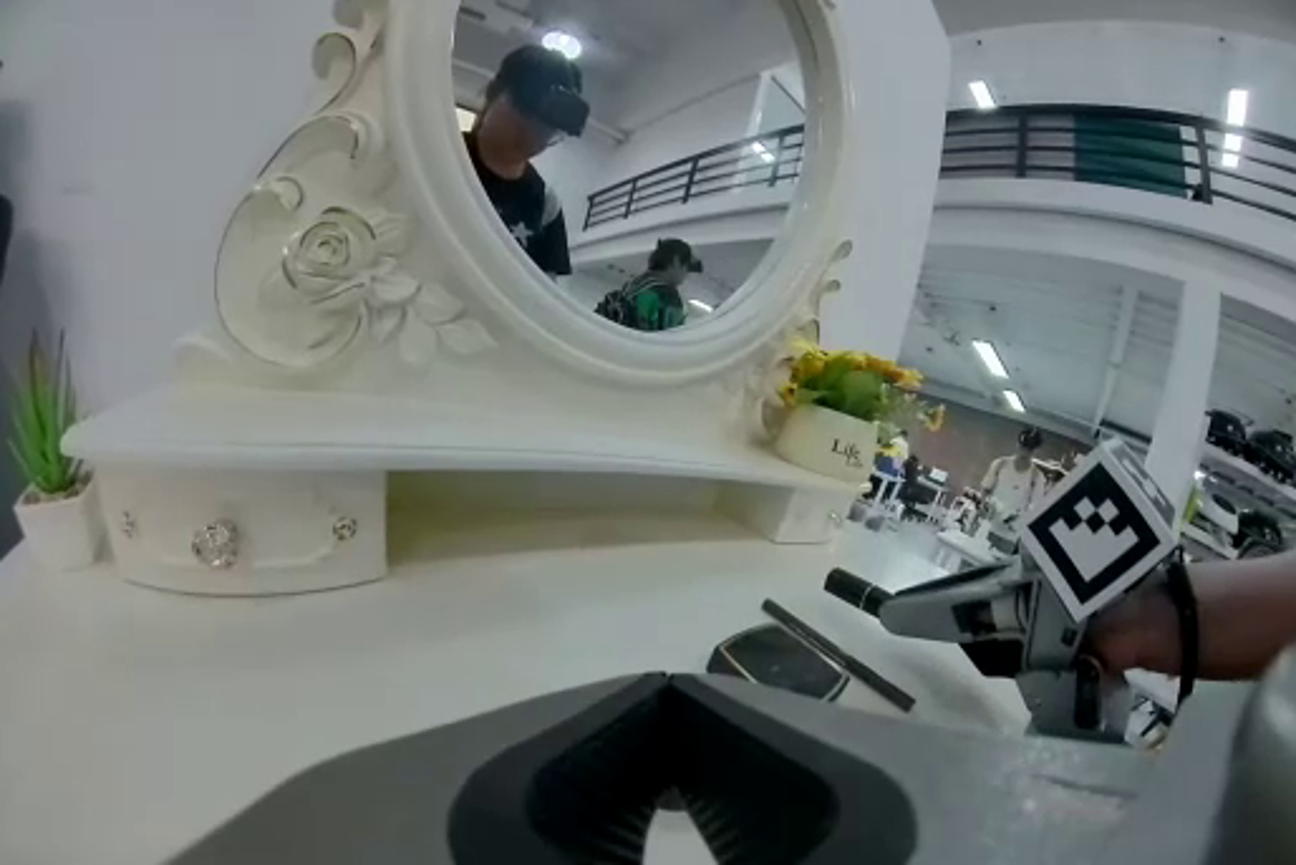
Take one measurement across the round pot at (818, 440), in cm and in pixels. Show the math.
Real size ≈ 12.0 cm
Opposite edges: (781, 427), (873, 456)
Size in pixels = √((873 − 781)² + (456 − 427)²) = 96 px
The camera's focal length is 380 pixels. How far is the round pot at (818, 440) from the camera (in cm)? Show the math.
Distance from the camera = focal length × real size / size in pixels = 380 × 12.0 / 96 = 47.5 cm
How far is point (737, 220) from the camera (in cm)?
334.6
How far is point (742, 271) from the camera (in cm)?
348.9
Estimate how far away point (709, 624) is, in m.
0.258
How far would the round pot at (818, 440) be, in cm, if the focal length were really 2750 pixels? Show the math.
Distance from the camera = focal length × real size / size in pixels = 2750 × 12.0 / 96 = 343.8 cm
